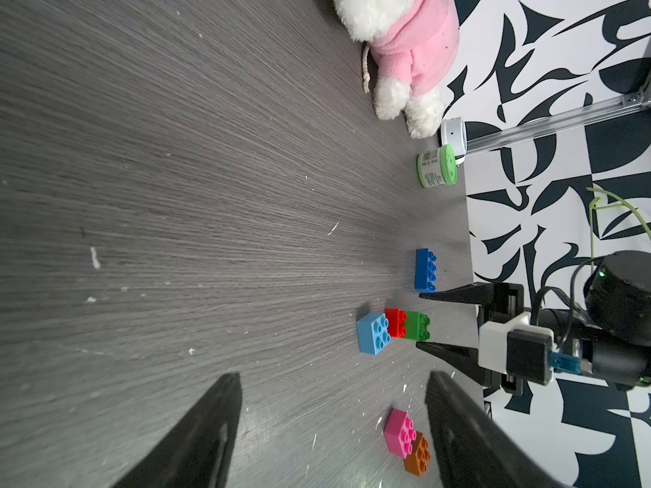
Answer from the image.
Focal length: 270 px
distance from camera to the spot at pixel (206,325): 16.8 cm
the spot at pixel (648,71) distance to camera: 56.8 cm
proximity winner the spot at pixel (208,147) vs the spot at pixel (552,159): The spot at pixel (208,147)
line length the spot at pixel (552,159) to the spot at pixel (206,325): 92.2 cm
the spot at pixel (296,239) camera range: 23.4 cm
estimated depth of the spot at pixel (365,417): 29.2 cm
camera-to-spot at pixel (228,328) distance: 17.9 cm
